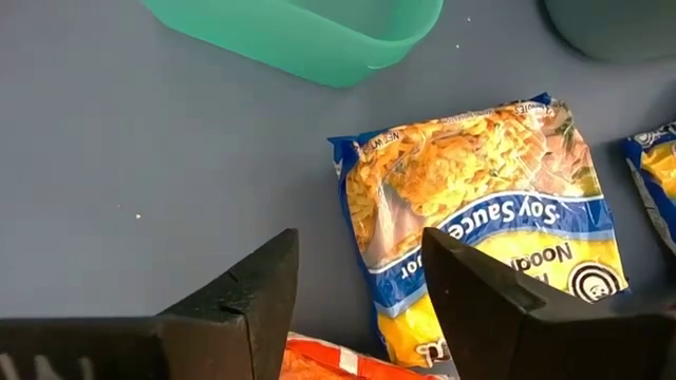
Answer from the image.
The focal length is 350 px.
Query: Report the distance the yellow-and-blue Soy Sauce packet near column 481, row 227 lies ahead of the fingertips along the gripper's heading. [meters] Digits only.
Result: 0.037
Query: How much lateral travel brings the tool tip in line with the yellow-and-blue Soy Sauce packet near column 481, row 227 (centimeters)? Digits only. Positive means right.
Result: 5.3
